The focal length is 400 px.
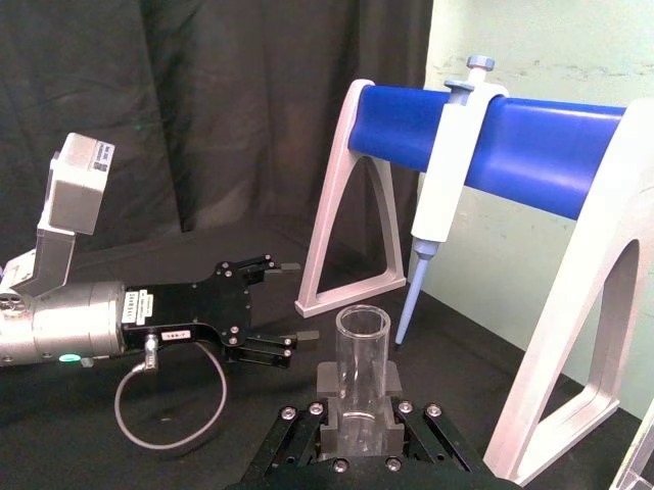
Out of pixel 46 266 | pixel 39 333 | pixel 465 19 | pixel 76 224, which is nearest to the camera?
pixel 76 224

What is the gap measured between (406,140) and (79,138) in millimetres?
260

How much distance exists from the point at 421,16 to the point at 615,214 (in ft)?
2.090

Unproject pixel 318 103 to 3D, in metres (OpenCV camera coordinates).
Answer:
(-0.015, -0.268, 0.755)

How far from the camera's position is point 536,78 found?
2.115 ft

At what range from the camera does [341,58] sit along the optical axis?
2.404 feet

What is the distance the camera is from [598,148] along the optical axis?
0.238 metres

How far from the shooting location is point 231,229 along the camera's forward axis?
2.475 feet

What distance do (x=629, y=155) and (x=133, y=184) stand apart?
0.655 metres

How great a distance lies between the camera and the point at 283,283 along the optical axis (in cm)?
57.1

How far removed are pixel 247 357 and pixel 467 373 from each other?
0.239 meters

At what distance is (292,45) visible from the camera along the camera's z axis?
0.694 m

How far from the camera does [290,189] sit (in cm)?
82.0

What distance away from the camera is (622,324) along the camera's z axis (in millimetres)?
302

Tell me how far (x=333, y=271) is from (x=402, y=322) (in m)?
0.272

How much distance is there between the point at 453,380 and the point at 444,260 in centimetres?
52.8

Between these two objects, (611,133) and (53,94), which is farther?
(53,94)

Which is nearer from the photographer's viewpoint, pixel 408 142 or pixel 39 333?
pixel 39 333

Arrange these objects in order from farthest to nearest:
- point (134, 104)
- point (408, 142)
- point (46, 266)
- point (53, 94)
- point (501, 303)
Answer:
point (501, 303)
point (134, 104)
point (53, 94)
point (408, 142)
point (46, 266)

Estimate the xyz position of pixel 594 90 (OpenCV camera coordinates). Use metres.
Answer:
(0.392, -0.228, 0.583)

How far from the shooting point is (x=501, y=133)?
0.288 meters

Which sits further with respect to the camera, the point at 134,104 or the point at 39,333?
the point at 134,104

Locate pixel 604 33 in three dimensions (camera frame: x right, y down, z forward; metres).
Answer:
(0.389, -0.298, 0.557)
